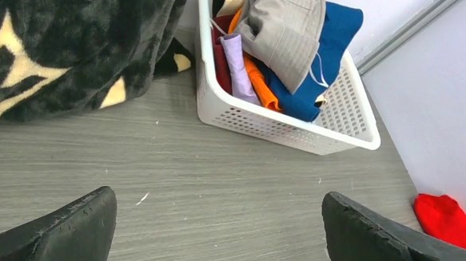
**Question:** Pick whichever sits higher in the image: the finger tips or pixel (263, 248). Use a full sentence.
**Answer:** In the image, the finger tips appear higher than pixel (263, 248).

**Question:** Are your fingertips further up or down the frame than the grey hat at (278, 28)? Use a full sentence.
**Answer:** In the frame, the fingertips appear further down.

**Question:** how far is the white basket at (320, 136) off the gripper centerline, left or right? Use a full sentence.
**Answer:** The TCP must translate sideways to align with the white basket at (320, 136), by 155 mm to the right.

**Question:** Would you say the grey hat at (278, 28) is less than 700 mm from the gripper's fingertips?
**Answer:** Yes

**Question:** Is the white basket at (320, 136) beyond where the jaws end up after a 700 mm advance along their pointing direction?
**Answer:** No

